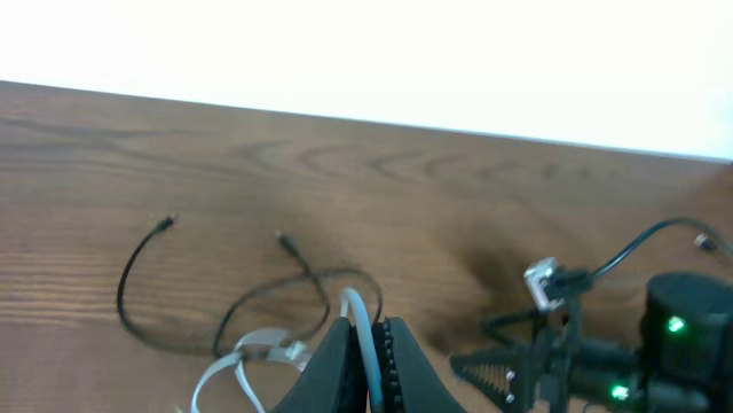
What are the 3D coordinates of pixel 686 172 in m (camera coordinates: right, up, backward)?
(0.695, 0.075, -0.805)

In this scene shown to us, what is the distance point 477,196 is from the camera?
0.617 metres

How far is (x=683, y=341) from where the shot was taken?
265mm

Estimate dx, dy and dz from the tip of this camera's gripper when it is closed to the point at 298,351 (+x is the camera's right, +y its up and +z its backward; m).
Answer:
(-0.079, -0.129, -0.322)

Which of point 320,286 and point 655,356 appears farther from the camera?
point 320,286

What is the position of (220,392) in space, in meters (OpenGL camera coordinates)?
(-0.152, -0.190, -0.377)

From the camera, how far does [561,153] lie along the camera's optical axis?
0.738 metres

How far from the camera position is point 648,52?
596 millimetres

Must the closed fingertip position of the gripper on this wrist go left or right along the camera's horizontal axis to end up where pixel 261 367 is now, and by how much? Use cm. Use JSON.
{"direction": "left", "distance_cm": 11.5}

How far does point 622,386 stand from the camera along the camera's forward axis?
1.008 ft

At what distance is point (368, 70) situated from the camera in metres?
0.571

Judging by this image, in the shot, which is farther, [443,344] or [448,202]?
[448,202]

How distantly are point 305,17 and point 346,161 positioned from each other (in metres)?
0.211

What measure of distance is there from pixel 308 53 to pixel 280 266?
30.5 cm

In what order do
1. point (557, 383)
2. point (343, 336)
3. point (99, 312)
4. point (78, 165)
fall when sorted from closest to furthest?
1. point (343, 336)
2. point (557, 383)
3. point (99, 312)
4. point (78, 165)

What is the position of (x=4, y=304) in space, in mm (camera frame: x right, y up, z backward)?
(-373, -100, -377)

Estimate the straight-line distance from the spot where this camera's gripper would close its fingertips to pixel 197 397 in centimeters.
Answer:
36.1

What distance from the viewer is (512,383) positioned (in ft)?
1.047

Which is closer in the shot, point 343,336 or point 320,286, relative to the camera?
point 343,336

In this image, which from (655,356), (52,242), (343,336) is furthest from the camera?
(52,242)

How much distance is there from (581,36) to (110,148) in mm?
703

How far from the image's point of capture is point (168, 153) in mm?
525

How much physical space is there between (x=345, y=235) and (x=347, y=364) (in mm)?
451

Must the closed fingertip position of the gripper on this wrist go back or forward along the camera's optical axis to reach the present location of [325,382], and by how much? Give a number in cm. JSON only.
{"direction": "back", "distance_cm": 3.7}

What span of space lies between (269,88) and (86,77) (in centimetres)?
25.9

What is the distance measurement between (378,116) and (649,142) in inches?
23.90

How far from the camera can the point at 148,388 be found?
36.5 cm
